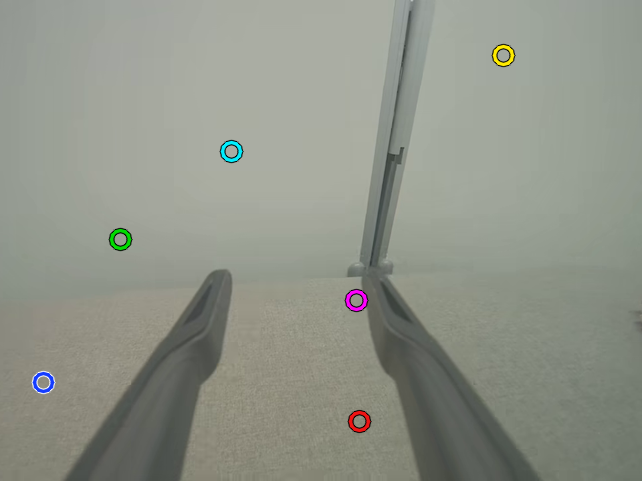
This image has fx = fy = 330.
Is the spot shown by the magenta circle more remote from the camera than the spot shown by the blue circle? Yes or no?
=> yes
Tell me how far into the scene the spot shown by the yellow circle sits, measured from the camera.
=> 26.8 inches
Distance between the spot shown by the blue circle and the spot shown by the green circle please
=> 16.6 inches
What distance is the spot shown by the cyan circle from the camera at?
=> 24.5 inches
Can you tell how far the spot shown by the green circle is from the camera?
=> 24.7 inches
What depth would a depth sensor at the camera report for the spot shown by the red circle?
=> 9.7 inches
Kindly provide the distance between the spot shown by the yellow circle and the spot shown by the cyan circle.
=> 22.8 inches
